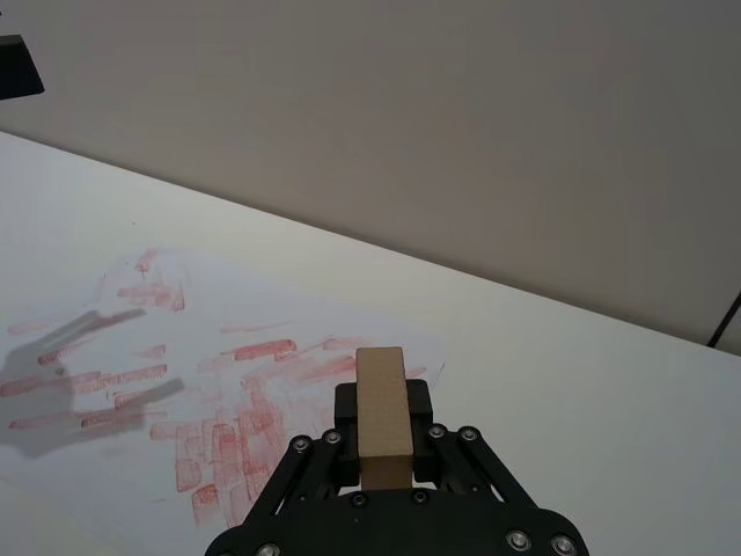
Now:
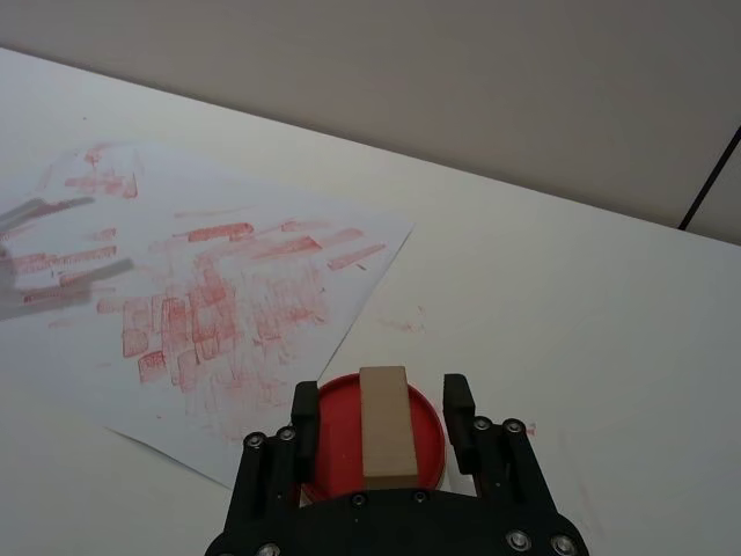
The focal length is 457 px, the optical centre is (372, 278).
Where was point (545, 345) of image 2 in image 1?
[590, 481]
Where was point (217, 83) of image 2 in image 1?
[257, 190]
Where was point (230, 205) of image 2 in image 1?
[274, 320]
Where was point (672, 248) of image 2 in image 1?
[705, 370]
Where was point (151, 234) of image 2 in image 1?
[199, 351]
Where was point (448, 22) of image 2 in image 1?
[480, 150]
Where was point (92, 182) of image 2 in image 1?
[142, 293]
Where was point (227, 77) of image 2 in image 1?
[268, 184]
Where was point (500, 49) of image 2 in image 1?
[529, 175]
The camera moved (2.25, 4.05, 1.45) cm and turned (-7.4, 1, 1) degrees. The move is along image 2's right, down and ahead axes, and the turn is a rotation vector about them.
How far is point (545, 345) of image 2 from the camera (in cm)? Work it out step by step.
In image 1: (590, 481)
Lens distortion: small
Without the rotation = (590, 481) rotated by (7.4, -1, -1) degrees = (573, 409)
Shift in y = 409 - 345 = 64 px
Pixels from centre = 409 - 278 = 131 px
Depth = (focal length · move down - pixels from centre · move ahead) / shift = (457 · 4.05 - 131 · 1.45) / 64 = (1850.85 - 189.95) / 64 = 1660.9 / 64 = 26.0 cm
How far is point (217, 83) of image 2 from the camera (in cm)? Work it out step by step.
In image 1: (257, 190)
Lens distortion: small
Without the rotation = (257, 190) rotated by (7.4, -1, -1) degrees = (242, 129)
Shift in y = 129 - 83 = 46 px
Pixels from centre = 129 - 278 = -149 px
Depth = (focal length · move down - pixels from centre · move ahead) / shift = (457 · 4.05 - (-149) · 1.45) / 46 = (1850.85 - (-216.05)) / 46 = 2066.9 / 46 = 44.9 cm
